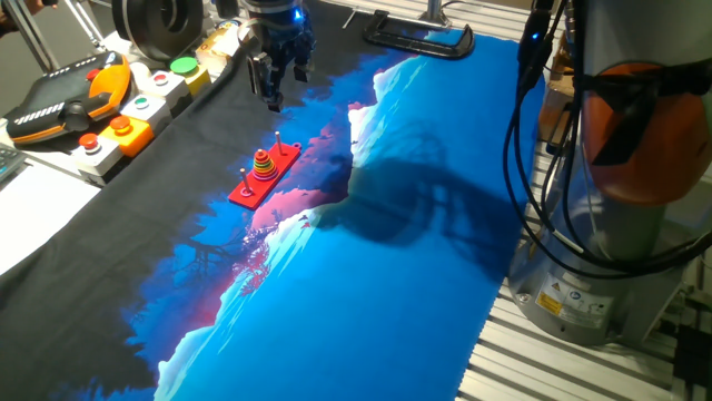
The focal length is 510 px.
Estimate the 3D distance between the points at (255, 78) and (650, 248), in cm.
58.5
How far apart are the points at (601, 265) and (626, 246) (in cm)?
3.9
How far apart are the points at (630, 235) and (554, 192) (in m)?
0.11
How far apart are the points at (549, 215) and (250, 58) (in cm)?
47.7
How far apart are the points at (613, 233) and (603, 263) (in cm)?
4.1
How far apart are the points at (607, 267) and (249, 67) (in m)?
0.56
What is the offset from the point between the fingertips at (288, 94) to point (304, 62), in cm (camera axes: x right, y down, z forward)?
2.6, -5.0, -0.4
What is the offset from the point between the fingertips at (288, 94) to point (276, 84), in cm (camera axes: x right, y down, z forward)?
-1.0, -0.2, -6.6
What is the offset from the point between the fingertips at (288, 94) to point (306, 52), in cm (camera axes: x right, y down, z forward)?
3.1, -6.4, -1.5
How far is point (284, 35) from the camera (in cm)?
72.9
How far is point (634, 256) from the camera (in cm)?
65.4
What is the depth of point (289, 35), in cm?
73.3
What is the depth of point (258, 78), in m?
0.75
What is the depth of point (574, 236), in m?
0.68
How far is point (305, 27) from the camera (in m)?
0.81
